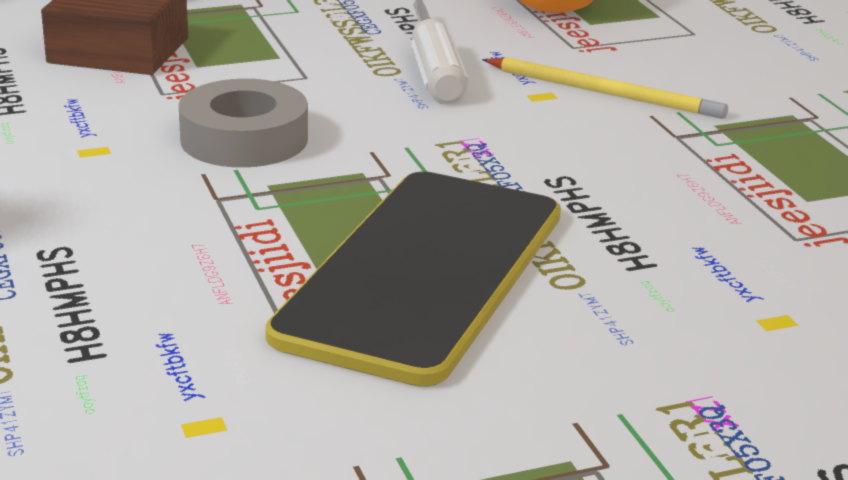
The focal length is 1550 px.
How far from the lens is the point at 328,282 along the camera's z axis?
0.62 metres

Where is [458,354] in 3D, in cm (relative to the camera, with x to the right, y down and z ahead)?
(1.3, 4.3, 58.1)

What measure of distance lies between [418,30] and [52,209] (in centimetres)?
24.3

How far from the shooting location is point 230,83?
76.5 centimetres

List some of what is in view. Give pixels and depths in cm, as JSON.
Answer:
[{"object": "block", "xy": [114, 33], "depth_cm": 81.1}, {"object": "phone", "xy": [416, 279], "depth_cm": 62.4}]

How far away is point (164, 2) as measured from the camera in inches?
32.47

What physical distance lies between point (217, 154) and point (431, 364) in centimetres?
20.3

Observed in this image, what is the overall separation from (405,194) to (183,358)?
0.15m

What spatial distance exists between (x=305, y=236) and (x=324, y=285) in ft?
0.19

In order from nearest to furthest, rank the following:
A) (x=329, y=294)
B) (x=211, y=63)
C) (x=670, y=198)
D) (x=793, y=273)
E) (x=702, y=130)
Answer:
(x=329, y=294), (x=793, y=273), (x=670, y=198), (x=702, y=130), (x=211, y=63)

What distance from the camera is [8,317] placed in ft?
1.99

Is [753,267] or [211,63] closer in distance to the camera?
[753,267]

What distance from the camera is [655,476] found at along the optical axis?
0.53 metres

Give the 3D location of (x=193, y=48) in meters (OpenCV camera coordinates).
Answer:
(-0.127, -0.106, 0.854)

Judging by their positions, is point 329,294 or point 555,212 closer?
point 329,294

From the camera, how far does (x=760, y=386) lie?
1.898 feet

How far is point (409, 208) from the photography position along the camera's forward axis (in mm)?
678

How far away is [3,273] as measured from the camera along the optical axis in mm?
635
